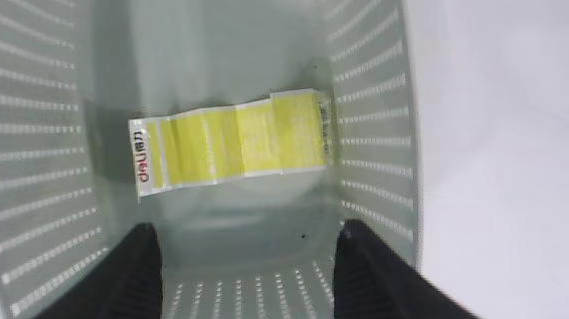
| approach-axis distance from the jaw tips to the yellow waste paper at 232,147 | 13cm |
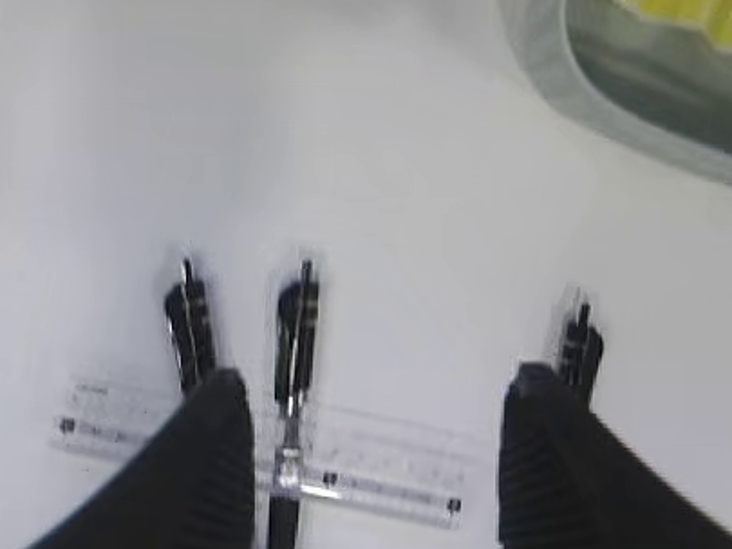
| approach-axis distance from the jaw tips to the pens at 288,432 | 18cm |
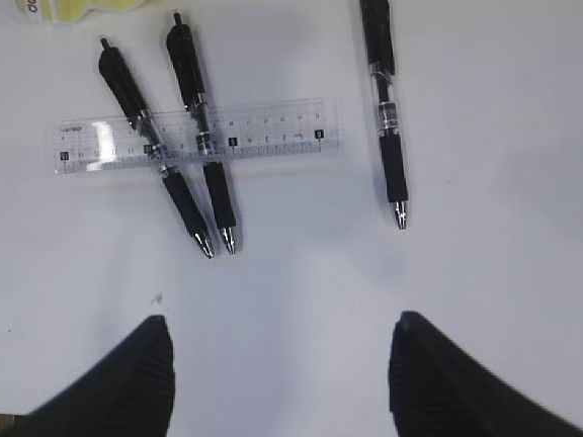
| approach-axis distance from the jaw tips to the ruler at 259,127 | 19cm |
